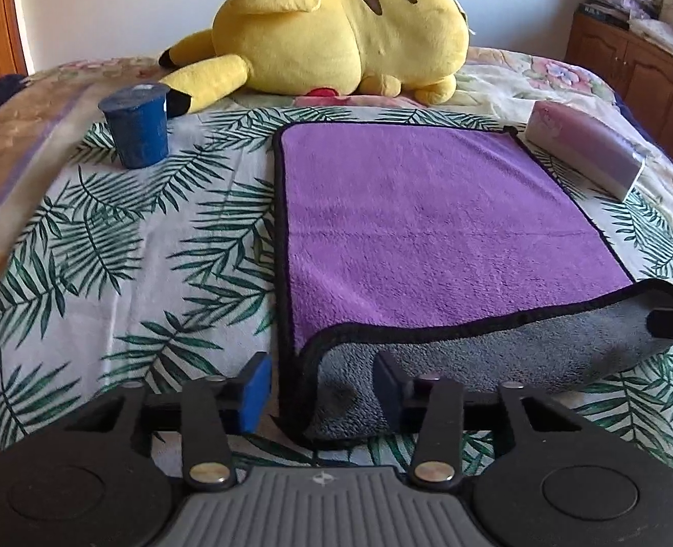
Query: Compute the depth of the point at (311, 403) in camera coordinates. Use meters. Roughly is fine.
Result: About 0.14 meters
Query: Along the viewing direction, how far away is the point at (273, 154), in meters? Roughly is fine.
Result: About 0.32 meters
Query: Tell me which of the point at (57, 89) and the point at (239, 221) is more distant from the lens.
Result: The point at (57, 89)
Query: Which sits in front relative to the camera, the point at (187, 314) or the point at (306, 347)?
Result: The point at (306, 347)
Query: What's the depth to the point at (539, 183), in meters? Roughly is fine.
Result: About 0.32 meters
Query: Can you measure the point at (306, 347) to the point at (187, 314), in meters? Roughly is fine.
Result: About 0.08 meters
